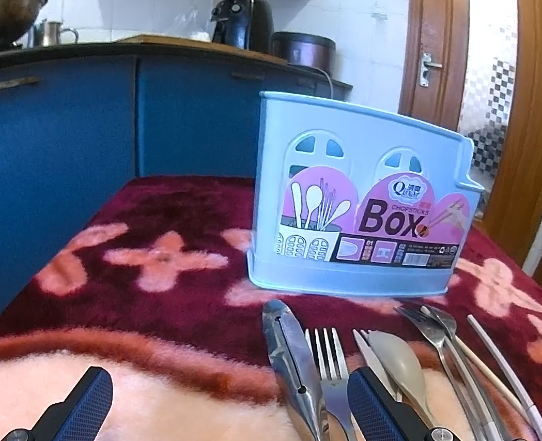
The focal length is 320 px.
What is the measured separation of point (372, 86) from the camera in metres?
1.479

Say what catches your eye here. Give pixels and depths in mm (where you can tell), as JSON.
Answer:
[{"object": "fork", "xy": [329, 363], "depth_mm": 160}, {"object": "grey plastic spoon", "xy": [399, 363], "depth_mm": 157}, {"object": "white chopstick", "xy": [518, 404]}]

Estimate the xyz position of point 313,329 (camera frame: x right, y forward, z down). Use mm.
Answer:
(27, 188, 66)

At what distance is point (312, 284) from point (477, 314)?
0.155m

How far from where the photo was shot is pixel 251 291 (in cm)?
22.7

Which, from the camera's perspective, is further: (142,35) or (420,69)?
(420,69)

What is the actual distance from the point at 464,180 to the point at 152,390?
25.5cm

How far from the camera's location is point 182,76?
0.657 meters

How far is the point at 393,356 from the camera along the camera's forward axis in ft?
0.531

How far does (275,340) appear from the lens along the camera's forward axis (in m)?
0.167

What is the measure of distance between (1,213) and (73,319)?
39.4 cm

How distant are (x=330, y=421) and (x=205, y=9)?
131.1 cm

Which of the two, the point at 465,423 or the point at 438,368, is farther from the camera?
the point at 438,368

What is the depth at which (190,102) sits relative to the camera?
704mm

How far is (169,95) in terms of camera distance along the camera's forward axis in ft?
2.116

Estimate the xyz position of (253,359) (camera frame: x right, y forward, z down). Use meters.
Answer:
(-0.008, 0.159, 0.073)

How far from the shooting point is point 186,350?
6.17 inches

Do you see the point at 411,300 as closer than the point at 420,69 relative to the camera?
Yes
